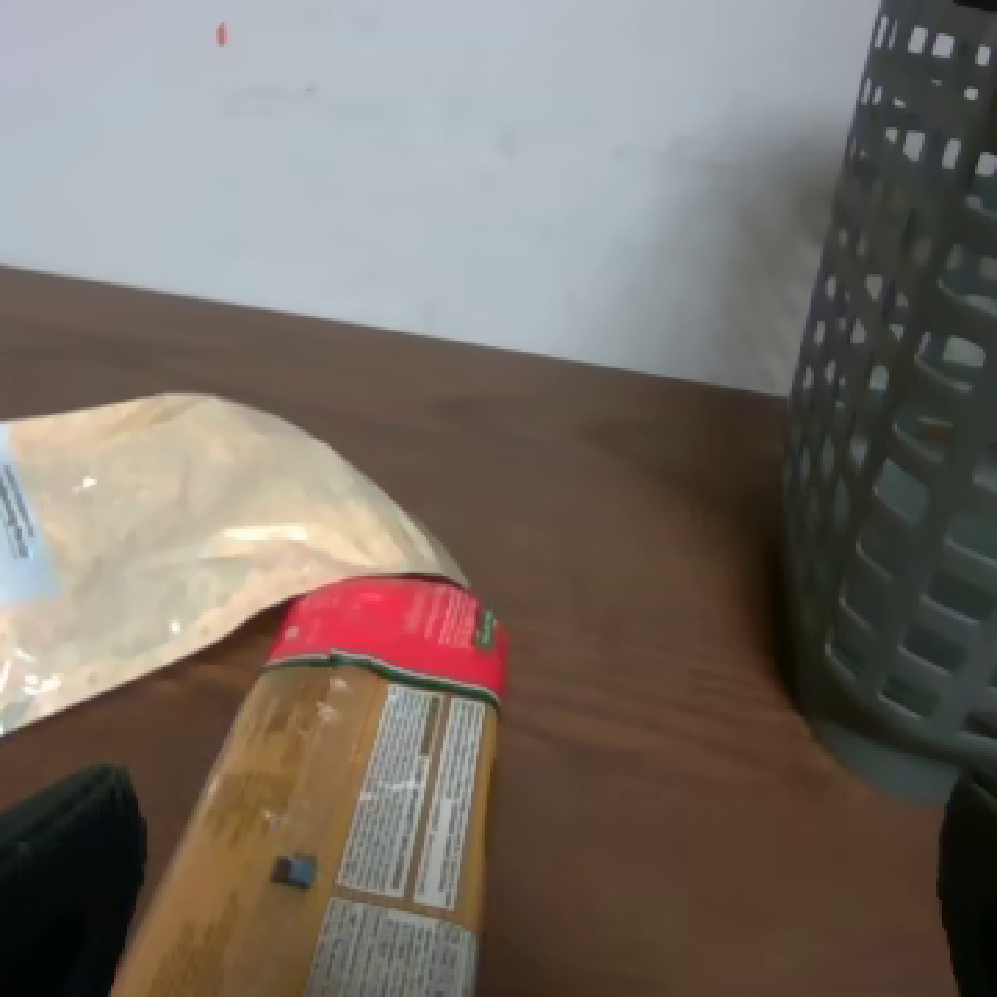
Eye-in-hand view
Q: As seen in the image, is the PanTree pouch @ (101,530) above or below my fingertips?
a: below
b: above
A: b
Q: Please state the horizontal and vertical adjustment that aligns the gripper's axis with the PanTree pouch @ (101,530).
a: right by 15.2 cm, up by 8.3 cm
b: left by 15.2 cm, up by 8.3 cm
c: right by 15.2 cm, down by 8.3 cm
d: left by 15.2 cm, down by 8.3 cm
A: d
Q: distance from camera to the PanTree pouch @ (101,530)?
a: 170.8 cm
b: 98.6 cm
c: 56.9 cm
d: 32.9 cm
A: d
